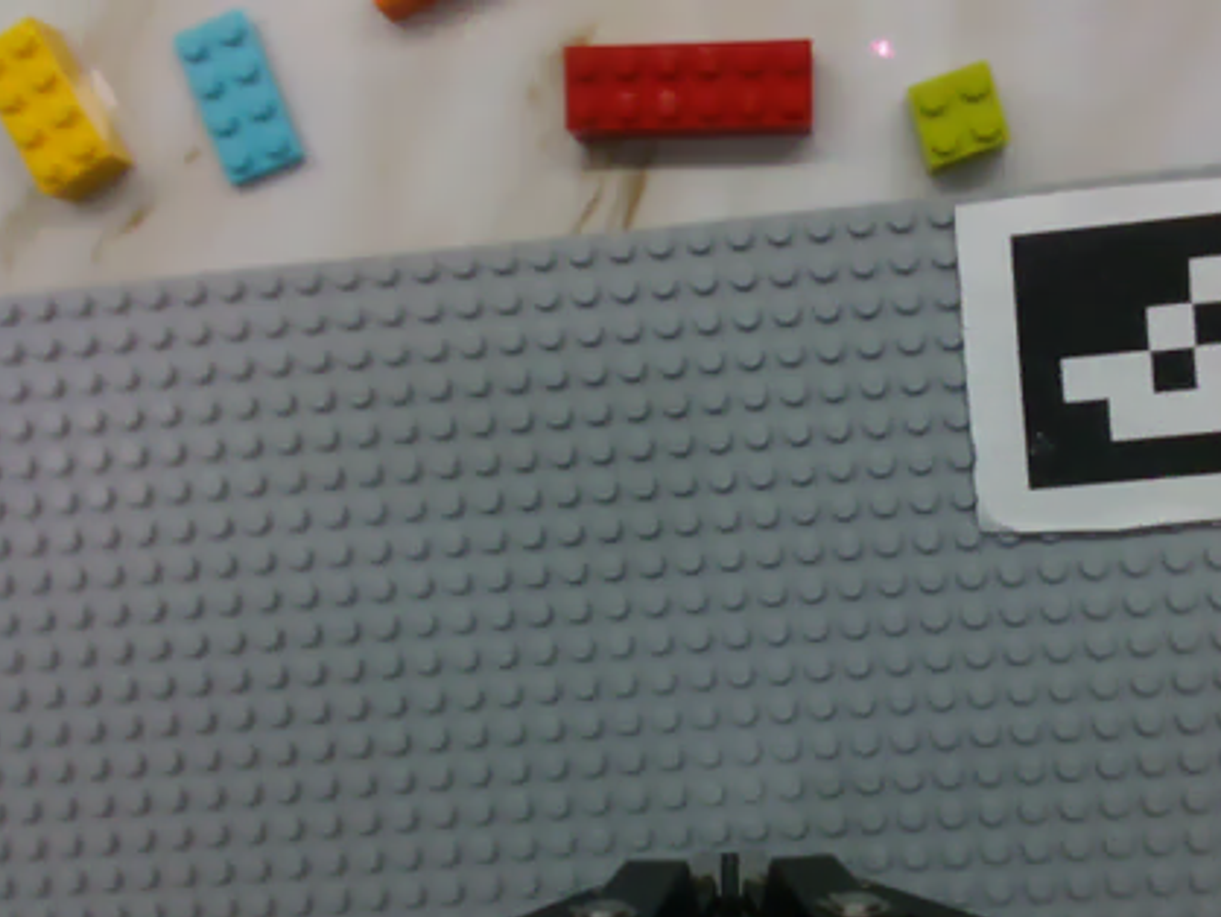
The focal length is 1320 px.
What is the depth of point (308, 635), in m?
0.270
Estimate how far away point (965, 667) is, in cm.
26.4
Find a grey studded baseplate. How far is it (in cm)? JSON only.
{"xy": [416, 582], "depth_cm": 26.8}
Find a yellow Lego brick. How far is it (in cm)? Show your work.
Location: (59, 127)
Endpoints: (9, 134), (88, 90)
Size in pixels = sqrt((88 - 9)**2 + (134 - 90)**2) = 90 px
Actual size ~ 1.8 cm
Depth = focal length * actual size / size in pixels = 1320 * 1.8 / 90 = 26.4 cm
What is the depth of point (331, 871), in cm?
27.2
